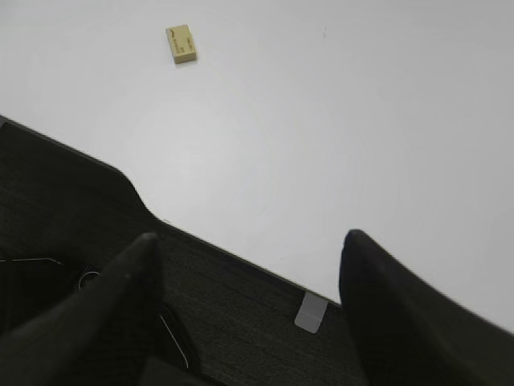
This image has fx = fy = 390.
depth of the small yellow eraser at (181, 43)
(A) 0.358 metres
(B) 0.213 metres
A
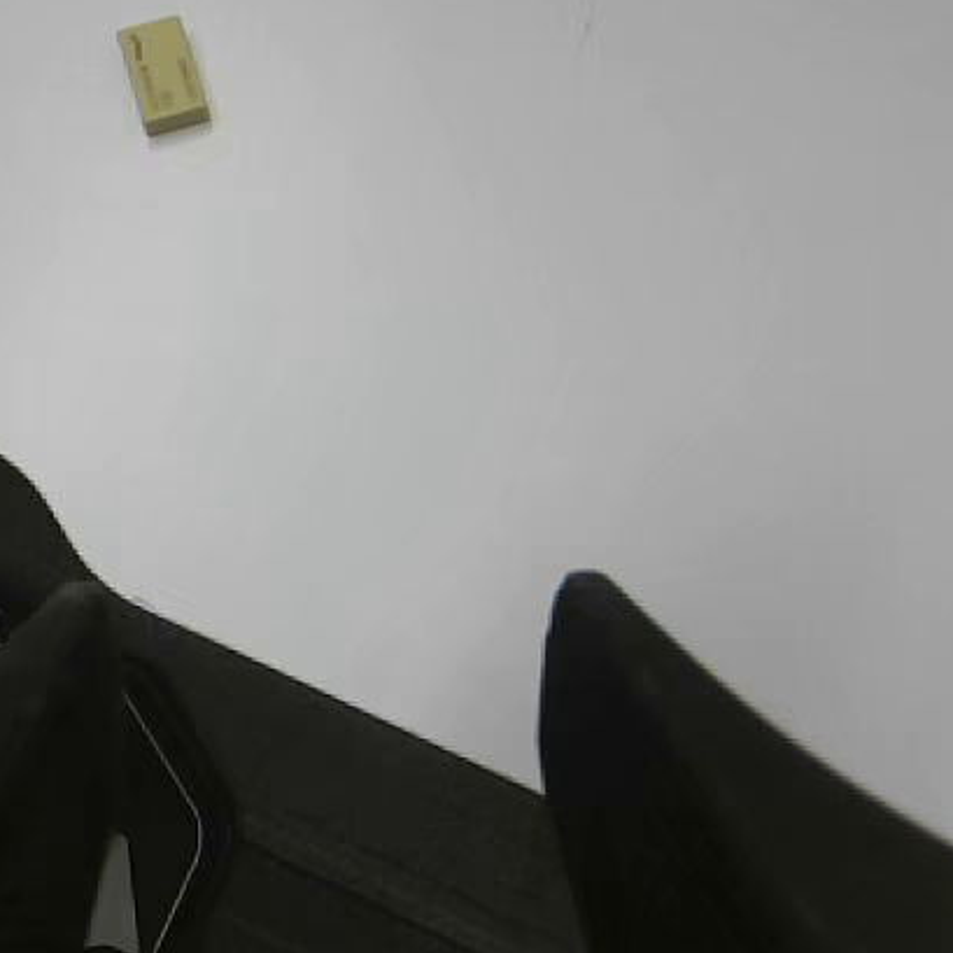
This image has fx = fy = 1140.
depth of the yellow block at (161, 75)
(A) 0.361 metres
(B) 0.581 metres
(C) 0.935 metres
A
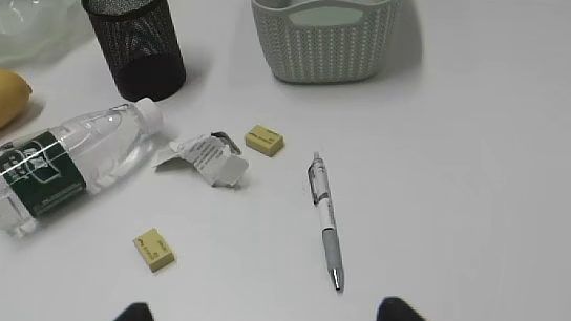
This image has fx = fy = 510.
depth of the eraser at (155, 250)
(A) 0.203 metres
(B) 0.418 metres
(C) 0.142 metres
(D) 0.291 metres
B
